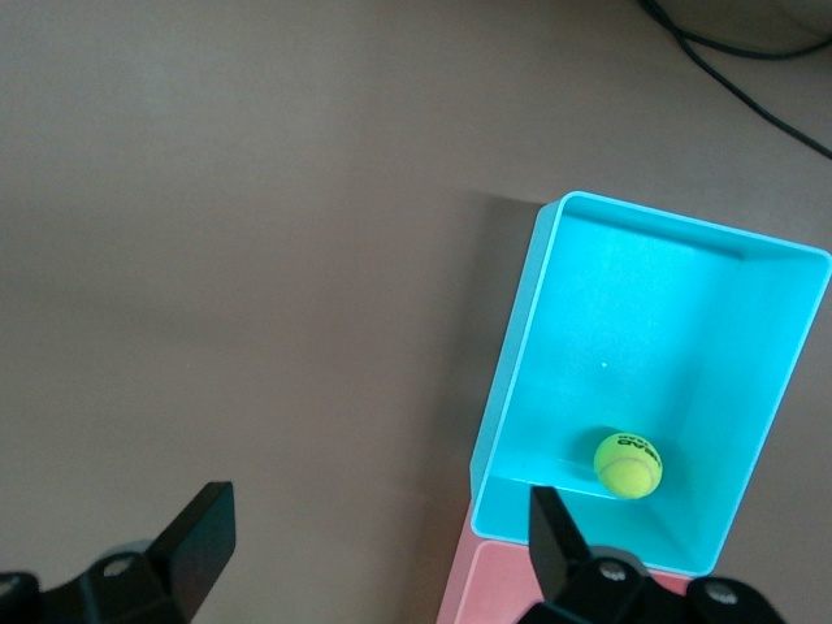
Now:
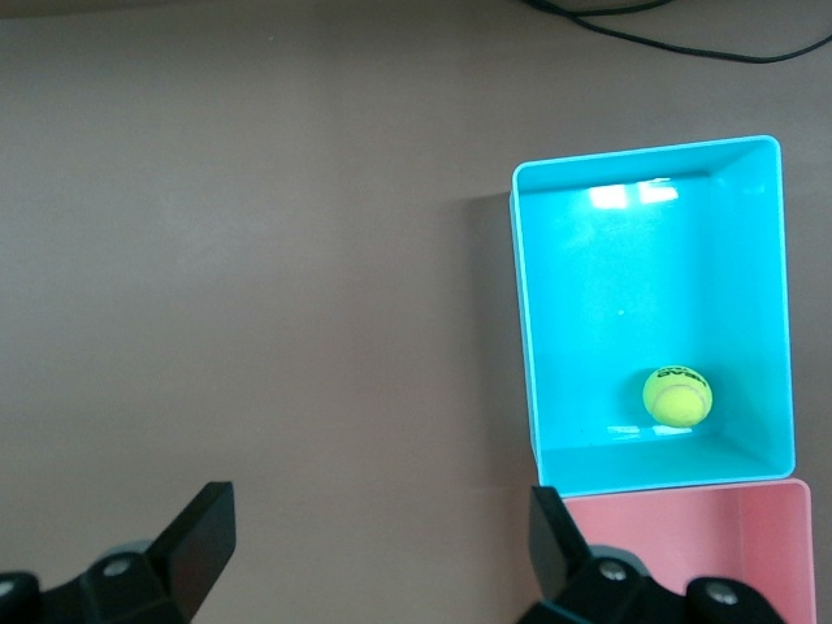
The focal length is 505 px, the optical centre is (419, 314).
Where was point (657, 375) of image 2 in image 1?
[617, 440]
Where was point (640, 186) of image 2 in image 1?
[673, 246]
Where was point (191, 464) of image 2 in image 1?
[100, 379]
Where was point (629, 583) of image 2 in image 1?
on the gripper
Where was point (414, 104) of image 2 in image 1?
[475, 67]
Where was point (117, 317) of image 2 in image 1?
[52, 189]
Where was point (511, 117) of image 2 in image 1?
[573, 123]
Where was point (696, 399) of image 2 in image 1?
[646, 478]
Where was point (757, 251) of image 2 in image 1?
[762, 358]
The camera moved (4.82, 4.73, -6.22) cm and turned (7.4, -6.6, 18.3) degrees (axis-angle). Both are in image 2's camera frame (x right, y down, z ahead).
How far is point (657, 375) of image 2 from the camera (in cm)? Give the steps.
Same point in image 1: (617, 440)
Lens distortion: small
Corrected for the turn = (617, 440) rotated by (-7.4, 6.6, -18.3) degrees = (739, 434)
Parallax in x = 739 − 657 = 82 px
Pixels from centre = 739 − 419 = 320 px
Depth = (focal length × move right − pixels from centre × move ahead) / parallax = (505 × 4.82 − 320 × (-6.22)) / 82 = (2434.1 − (-1990.4)) / 82 = 4424.5 / 82 = 54.0 cm
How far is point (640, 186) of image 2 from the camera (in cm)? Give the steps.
Same point in image 1: (673, 246)
Lens distortion: small
Corrected for the turn = (673, 246) rotated by (-7.4, 6.6, -18.3) degrees = (717, 219)
Parallax in x = 717 − 640 = 77 px
Pixels from centre = 717 − 419 = 298 px
Depth = (focal length × move right − pixels from centre × move ahead) / parallax = (505 × 4.82 − 298 × (-6.22)) / 77 = (2434.1 − (-1853.56)) / 77 = 4287.66 / 77 = 55.7 cm
